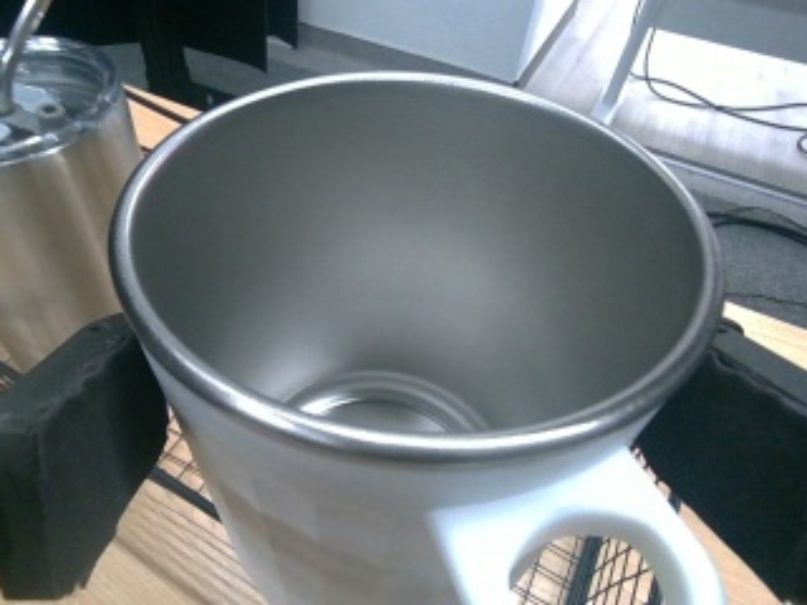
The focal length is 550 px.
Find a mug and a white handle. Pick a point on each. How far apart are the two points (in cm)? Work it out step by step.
Mug: at (414, 263), depth ≈ 12.6 cm
White handle: at (603, 502), depth ≈ 5.8 cm
Offset in the image plane ≈ 3.3 cm
Depth offset = 12.6 - 5.8 = 6.8 cm
Distance = √(offset in the image plane² + depth offset²) = √(3.3² + 6.8²) = 7.6 cm
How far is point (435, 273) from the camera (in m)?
0.126
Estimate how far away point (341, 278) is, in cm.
12.8
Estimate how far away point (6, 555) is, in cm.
6.4
